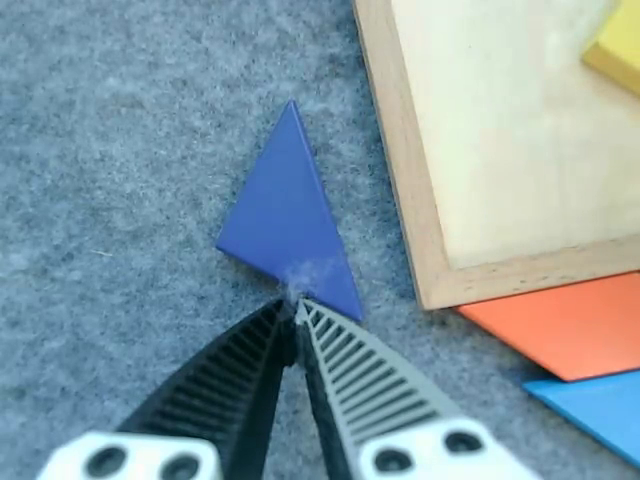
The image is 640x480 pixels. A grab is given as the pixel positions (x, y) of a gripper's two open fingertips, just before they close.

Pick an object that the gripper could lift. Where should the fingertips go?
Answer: [[185, 252], [368, 191]]

